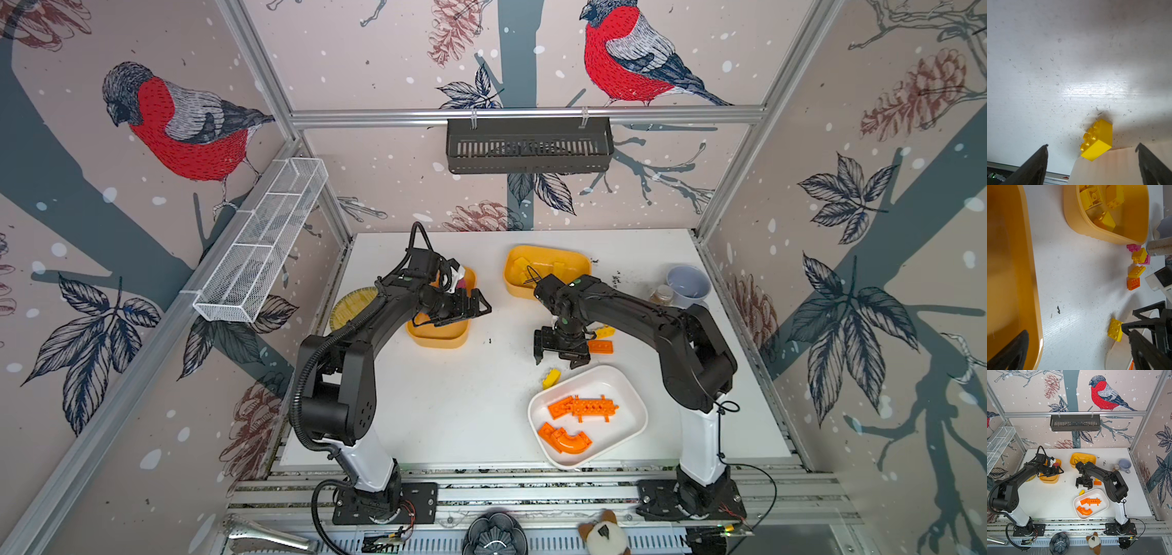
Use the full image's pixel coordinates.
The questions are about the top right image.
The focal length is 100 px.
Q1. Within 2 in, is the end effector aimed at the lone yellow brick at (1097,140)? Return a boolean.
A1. true

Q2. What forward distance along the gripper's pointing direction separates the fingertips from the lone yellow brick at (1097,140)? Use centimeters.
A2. 2.4

